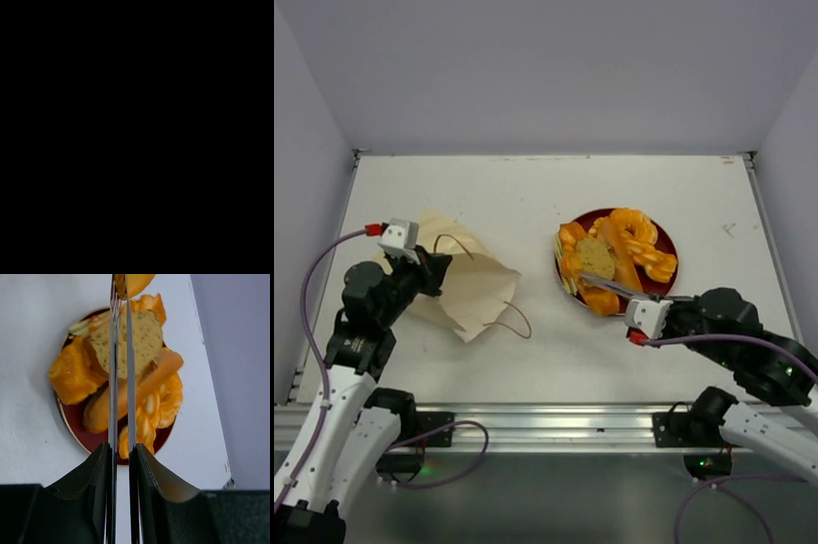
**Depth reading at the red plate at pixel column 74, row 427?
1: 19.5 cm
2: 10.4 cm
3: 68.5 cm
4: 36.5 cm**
4

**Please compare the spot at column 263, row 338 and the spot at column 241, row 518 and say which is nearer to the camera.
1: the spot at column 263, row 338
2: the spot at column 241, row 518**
2

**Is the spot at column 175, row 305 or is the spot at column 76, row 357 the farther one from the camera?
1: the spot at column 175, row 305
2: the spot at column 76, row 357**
1

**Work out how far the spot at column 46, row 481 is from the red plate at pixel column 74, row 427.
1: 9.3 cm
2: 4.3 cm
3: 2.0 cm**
1

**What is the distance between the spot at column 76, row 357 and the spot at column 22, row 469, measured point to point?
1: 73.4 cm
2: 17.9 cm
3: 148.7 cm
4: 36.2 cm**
2

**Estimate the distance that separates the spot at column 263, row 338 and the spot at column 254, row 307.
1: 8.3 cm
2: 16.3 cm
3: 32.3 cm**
1

